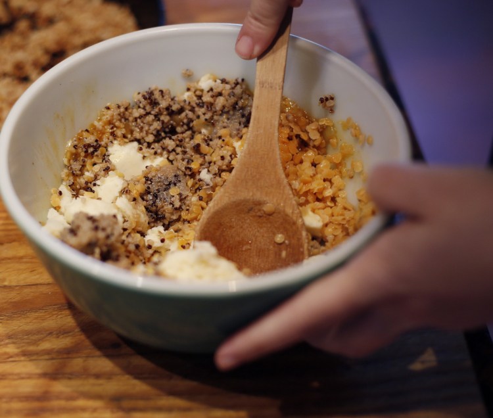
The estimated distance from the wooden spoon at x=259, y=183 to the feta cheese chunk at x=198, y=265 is 3 in.
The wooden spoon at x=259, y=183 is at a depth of 17 in.
